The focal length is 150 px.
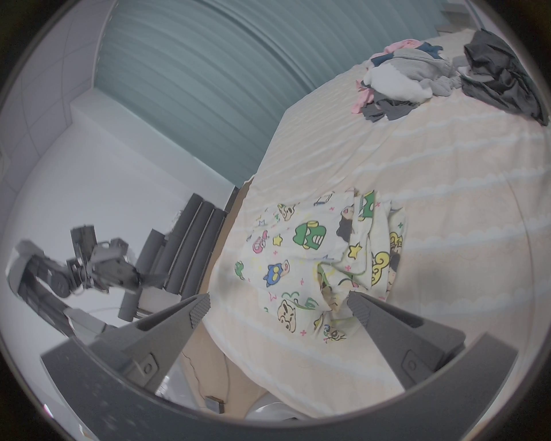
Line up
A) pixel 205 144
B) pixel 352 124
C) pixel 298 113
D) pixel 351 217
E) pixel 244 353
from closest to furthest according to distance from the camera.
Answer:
pixel 351 217 < pixel 244 353 < pixel 352 124 < pixel 298 113 < pixel 205 144

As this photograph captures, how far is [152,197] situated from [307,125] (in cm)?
175.7

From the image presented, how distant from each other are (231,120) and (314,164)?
4.858 feet

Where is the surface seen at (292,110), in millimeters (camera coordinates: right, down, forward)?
(127, -791, 917)

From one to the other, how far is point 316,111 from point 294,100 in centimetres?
79.3

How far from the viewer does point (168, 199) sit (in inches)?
60.25

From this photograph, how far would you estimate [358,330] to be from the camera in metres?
0.13

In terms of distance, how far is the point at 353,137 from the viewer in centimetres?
32.2

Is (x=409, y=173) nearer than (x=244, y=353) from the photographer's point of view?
Yes

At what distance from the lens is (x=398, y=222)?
0.16 metres

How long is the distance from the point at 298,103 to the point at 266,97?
42.6 centimetres

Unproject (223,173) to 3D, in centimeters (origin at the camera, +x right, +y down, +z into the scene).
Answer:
(-74.5, -67.6, 201.5)

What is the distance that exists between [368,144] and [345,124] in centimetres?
16.2

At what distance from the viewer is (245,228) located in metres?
0.48

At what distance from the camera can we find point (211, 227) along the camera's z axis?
1799 mm

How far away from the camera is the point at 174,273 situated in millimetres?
1361

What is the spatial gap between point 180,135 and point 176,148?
0.20 metres

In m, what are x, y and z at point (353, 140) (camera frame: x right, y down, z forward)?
(0.195, -0.198, 0.315)

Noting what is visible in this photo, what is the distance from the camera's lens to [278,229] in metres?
0.27

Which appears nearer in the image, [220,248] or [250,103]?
[250,103]

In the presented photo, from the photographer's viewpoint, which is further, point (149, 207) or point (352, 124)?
point (149, 207)

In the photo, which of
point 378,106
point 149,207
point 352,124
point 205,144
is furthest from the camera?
point 205,144

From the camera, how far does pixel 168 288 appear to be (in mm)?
1281
